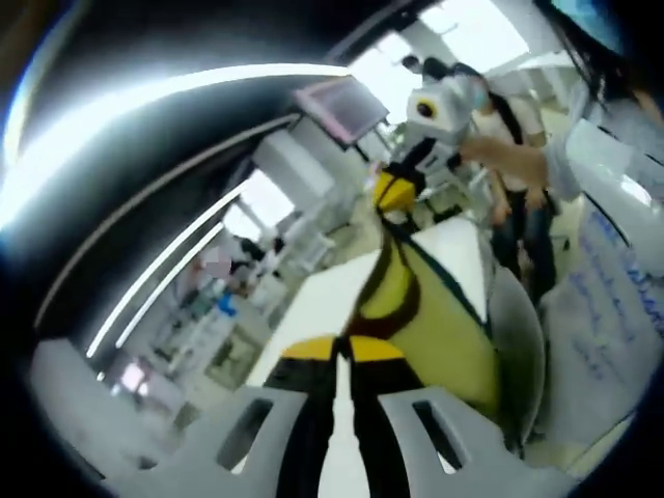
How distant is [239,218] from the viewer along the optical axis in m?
5.606

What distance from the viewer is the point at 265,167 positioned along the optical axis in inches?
178.25

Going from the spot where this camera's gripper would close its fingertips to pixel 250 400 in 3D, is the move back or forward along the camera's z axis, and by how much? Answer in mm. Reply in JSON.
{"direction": "back", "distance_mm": 74}

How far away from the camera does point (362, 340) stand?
10.2cm

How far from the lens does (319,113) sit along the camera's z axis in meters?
0.762

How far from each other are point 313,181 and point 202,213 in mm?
2950

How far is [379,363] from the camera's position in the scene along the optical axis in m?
0.079

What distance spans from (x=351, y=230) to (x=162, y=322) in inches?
219.19

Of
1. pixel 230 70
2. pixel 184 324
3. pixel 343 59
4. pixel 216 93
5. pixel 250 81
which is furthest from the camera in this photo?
pixel 184 324

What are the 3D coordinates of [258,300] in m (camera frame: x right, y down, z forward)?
(-0.959, 0.680, 2.438)

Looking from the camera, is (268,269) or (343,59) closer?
(268,269)

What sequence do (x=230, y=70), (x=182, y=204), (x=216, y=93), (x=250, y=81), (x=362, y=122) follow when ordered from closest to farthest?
1. (x=362, y=122)
2. (x=230, y=70)
3. (x=216, y=93)
4. (x=250, y=81)
5. (x=182, y=204)

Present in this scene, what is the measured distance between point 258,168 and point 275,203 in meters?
1.032

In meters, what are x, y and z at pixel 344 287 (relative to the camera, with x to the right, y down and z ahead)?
(0.027, 0.233, 1.131)

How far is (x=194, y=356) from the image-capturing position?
2.094 metres

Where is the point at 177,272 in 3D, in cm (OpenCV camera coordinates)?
(-425.7, 77.3, 464.1)

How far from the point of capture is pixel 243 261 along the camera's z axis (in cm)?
451.4

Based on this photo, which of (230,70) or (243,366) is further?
(243,366)

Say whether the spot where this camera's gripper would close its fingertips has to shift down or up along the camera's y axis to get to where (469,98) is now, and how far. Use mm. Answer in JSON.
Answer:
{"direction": "up", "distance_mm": 218}

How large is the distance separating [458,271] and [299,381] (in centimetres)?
73.1

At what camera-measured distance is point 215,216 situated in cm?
534.3

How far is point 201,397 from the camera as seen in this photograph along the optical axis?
1548 mm

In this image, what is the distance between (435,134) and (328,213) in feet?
12.008

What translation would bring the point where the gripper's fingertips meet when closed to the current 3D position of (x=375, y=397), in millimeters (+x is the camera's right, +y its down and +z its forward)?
(14, -2, -68)

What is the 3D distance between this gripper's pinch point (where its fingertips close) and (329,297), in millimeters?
1077

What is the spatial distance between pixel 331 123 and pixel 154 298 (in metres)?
6.139

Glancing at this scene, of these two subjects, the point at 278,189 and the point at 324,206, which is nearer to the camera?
the point at 324,206
